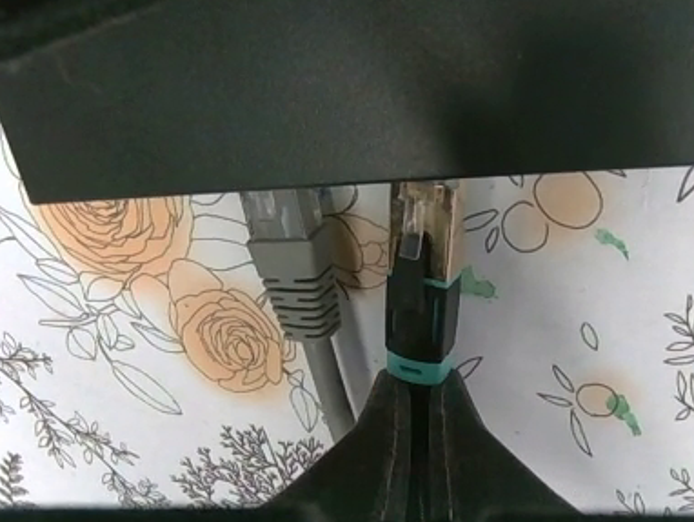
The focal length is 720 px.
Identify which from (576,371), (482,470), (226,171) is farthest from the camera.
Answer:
(576,371)

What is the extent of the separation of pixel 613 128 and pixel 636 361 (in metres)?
0.057

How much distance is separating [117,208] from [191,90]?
6.1 centimetres

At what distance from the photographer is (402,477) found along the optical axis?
3.51 inches

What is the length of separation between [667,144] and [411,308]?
0.050m

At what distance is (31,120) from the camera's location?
119mm

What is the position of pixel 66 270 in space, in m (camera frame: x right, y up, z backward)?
(-0.065, -0.002, -0.174)

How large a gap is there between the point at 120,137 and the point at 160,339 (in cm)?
6.7

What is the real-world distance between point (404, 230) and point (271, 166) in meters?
0.024

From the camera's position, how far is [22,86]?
0.381 feet

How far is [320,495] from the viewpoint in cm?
8.1

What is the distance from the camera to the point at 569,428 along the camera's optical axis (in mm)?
143

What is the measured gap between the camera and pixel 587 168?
99 millimetres

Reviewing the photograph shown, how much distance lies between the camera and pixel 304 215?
12.9 cm

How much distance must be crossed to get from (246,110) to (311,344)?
0.187 ft

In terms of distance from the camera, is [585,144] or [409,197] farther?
[409,197]

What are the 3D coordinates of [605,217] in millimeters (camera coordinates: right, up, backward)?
(46, 8, -124)

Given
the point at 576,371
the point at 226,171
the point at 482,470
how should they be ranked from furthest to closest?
the point at 576,371 → the point at 226,171 → the point at 482,470

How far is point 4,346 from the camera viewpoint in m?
0.192

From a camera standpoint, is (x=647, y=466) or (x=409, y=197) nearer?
(x=409, y=197)

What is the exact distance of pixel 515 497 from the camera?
79 mm

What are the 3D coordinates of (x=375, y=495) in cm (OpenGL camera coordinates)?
(0.3, -2.7, -8.1)

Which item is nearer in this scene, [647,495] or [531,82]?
[531,82]
